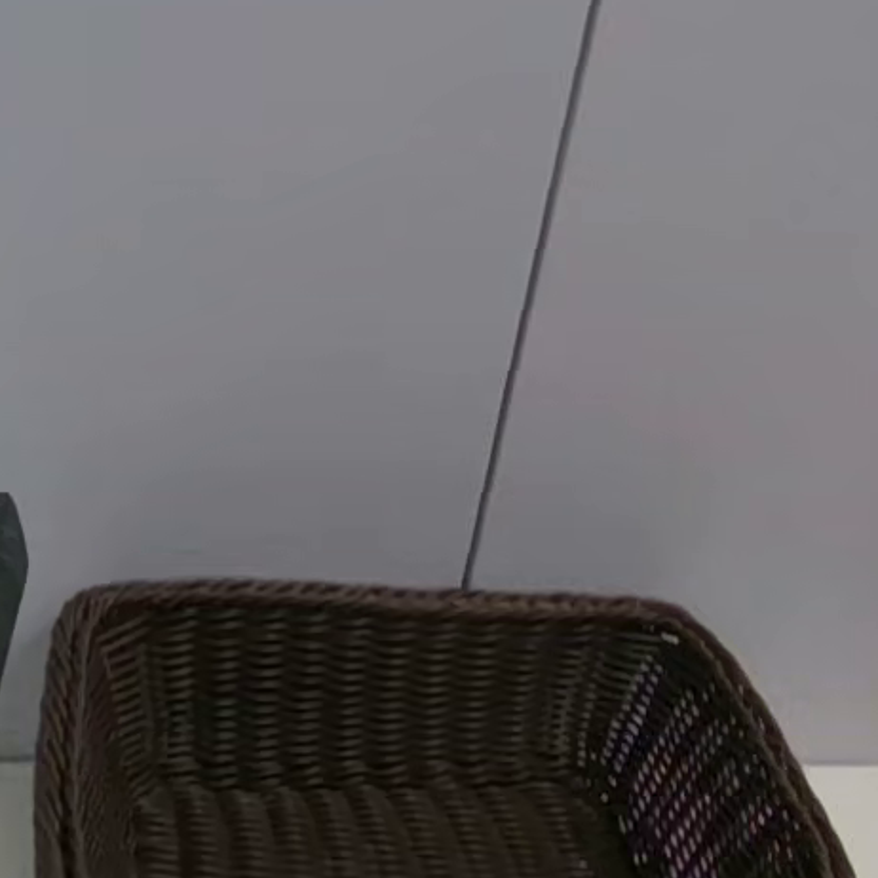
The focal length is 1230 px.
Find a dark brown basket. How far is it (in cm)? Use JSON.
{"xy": [430, 812], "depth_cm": 58.2}
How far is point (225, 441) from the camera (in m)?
0.511
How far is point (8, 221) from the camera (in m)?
0.448
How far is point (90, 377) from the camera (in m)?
0.486
